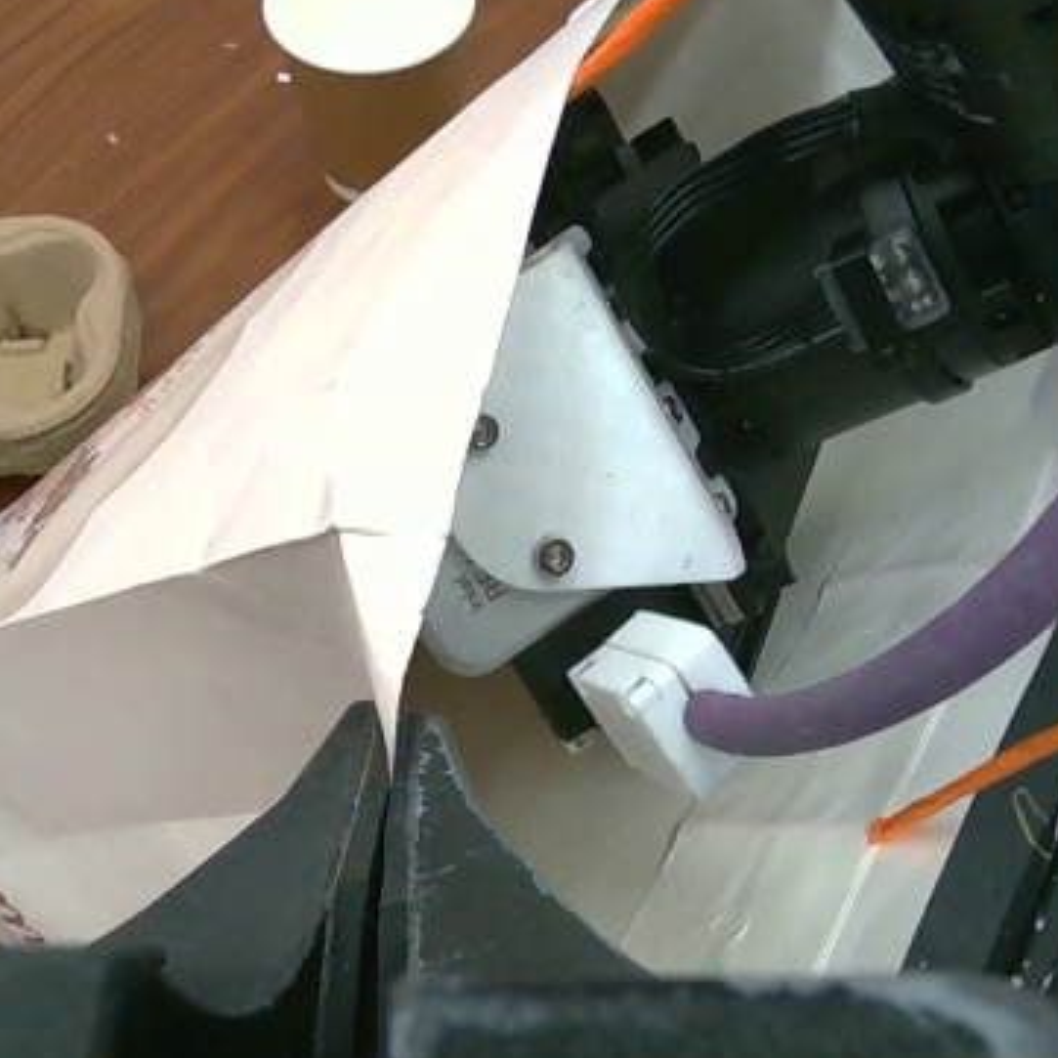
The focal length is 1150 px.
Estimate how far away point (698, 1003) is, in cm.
3.4
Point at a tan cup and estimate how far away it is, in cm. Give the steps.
Location: (367, 10)
Opposite edges: (293, 86), (473, 16)
Span in pixels = √((473 - 293)² + (86 - 16)²) = 193 px
Actual span ≈ 8.0 cm
Depth = focal length · actual span / span in pixels = 1150 · 8.0 / 193 = 47.7 cm
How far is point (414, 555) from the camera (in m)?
0.131
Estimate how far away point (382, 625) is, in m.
0.131
